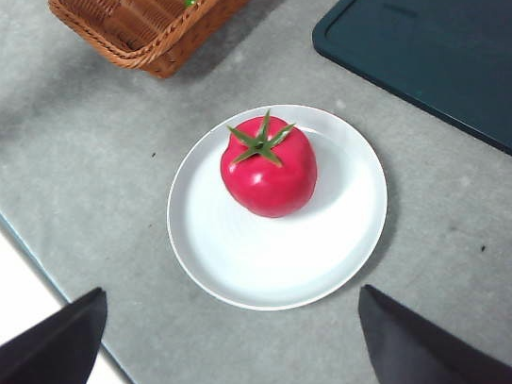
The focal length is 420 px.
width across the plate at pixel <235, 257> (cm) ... 18
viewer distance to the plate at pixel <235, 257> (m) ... 0.36
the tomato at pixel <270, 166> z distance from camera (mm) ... 315
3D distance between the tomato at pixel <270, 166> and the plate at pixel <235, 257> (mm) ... 91
